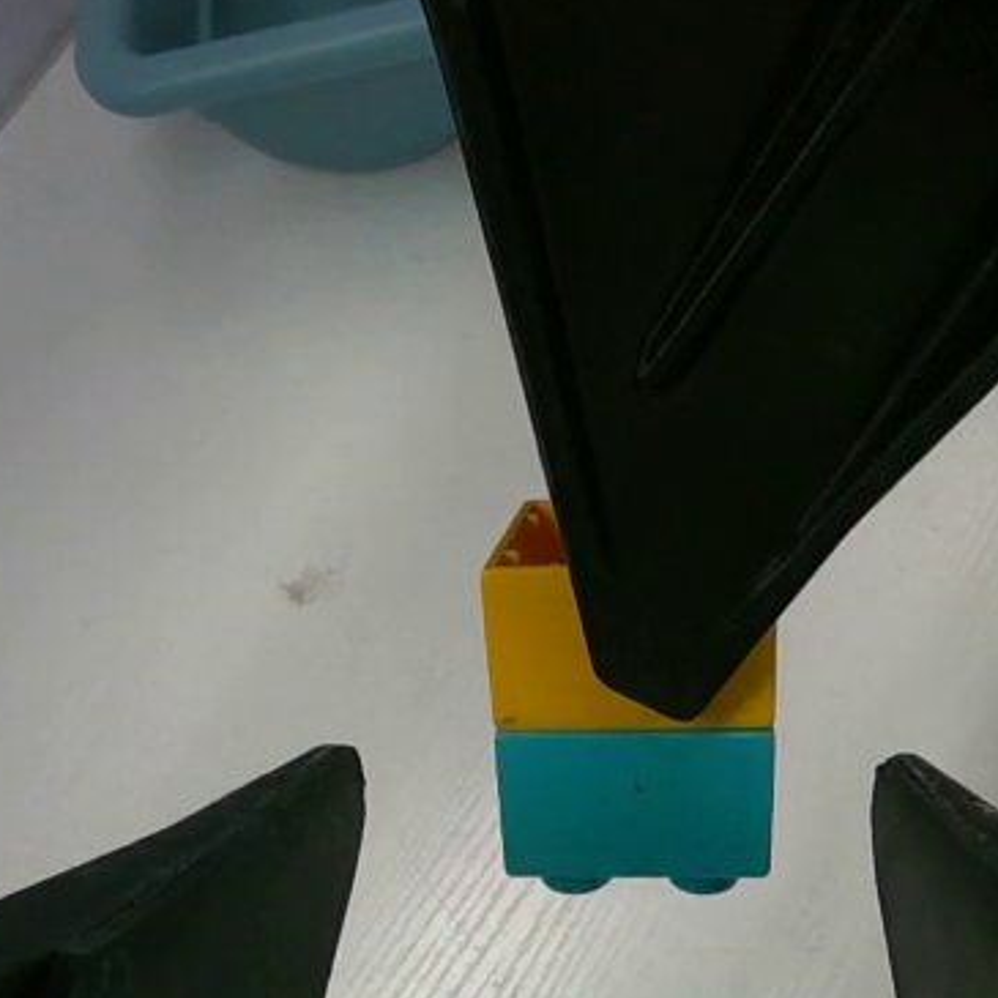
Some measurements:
- Are my finger tips less than 5 centimetres off from the cyan lego @ (x=600, y=807)? (yes/no)
- Yes.
